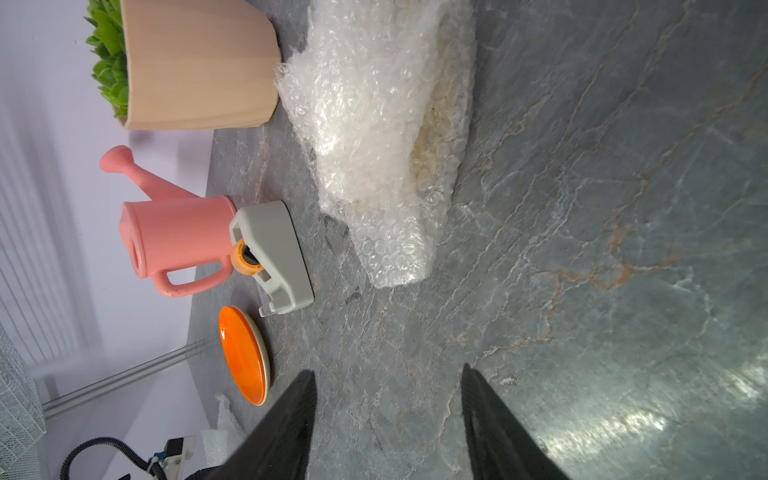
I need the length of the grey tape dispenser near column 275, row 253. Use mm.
I'd put the grey tape dispenser near column 275, row 253 at 111 mm.
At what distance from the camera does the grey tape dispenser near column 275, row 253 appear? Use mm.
Maybe 282 mm.
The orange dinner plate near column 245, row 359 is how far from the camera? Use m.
About 0.442 m from the camera.
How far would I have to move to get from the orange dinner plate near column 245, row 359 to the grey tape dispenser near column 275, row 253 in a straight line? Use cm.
Somewhere around 26.1 cm.
